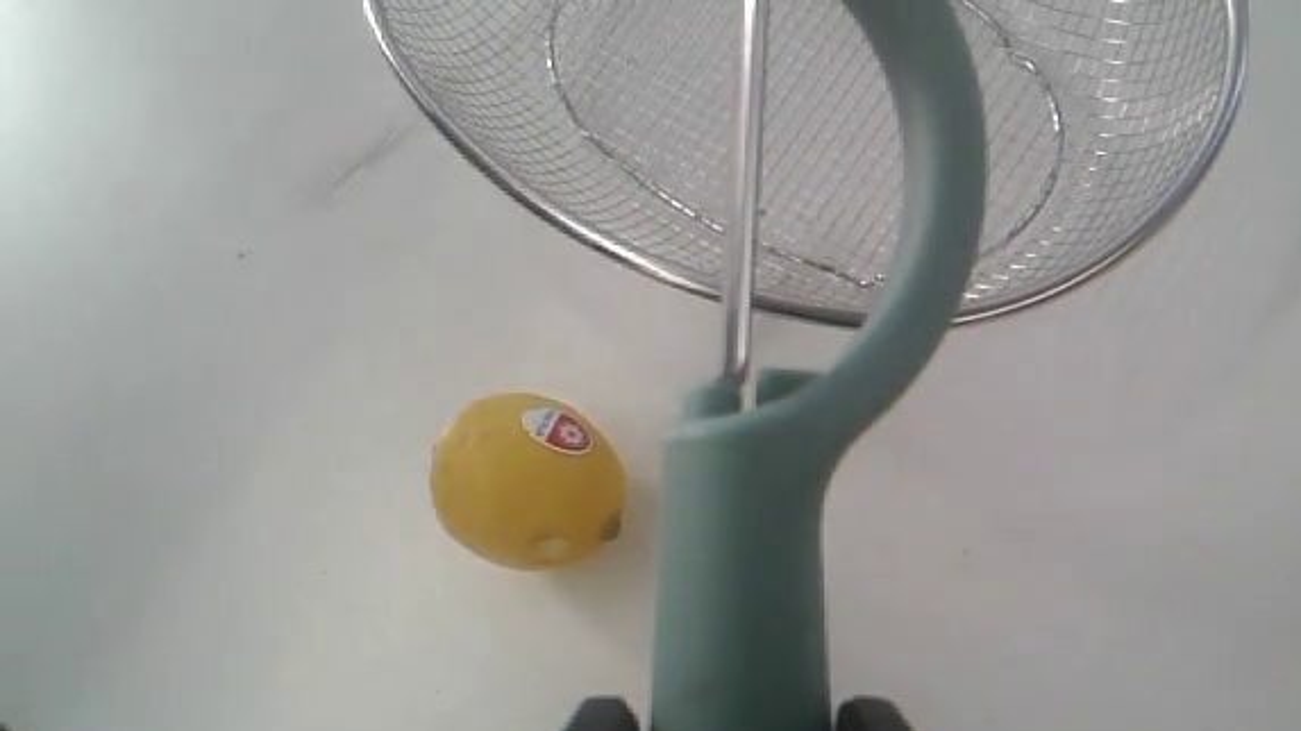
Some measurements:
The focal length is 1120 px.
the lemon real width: 2.4 inches
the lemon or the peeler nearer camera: The peeler
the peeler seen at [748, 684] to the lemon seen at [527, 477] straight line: 9.3 inches
